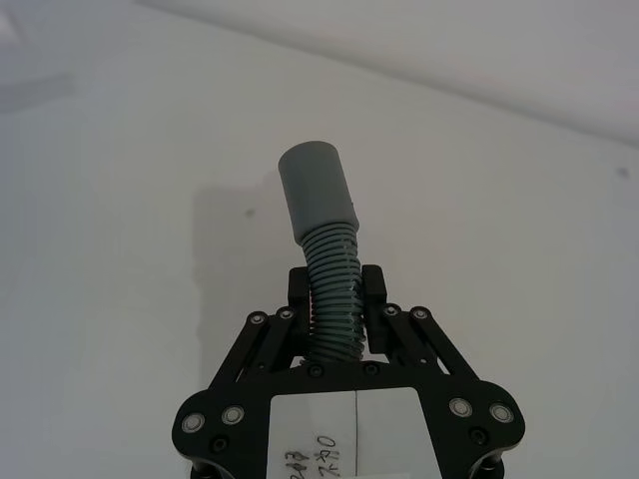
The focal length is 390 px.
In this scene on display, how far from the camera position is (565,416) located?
188 millimetres

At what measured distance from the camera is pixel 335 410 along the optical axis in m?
0.104

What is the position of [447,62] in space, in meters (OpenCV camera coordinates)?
(0.100, -0.140, 0.308)

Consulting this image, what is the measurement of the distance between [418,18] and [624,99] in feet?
0.541

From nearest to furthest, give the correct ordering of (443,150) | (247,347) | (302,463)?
1. (302,463)
2. (247,347)
3. (443,150)

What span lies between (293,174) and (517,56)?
228 millimetres

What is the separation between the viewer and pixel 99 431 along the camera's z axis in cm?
17.1

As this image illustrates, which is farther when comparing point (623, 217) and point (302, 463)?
point (623, 217)

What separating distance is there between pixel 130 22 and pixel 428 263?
288 mm

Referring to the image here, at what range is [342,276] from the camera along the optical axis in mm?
154

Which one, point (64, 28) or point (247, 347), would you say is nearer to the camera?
point (247, 347)

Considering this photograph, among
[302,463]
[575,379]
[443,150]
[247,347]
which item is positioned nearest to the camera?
[302,463]

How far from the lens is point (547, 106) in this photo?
0.996 feet

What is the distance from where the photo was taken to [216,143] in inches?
9.89

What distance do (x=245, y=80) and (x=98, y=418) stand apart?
0.758ft

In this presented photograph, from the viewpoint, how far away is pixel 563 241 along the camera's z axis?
0.806 feet

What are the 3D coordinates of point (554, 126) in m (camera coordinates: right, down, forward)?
(0.177, -0.086, 0.296)

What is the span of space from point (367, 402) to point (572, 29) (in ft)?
0.951

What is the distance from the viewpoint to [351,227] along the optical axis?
0.160m

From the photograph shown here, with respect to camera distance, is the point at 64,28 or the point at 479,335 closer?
the point at 479,335

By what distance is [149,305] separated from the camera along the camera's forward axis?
0.651 ft

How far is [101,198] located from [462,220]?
0.217 meters

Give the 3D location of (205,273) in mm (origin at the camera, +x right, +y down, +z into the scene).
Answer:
(-62, 18, 210)
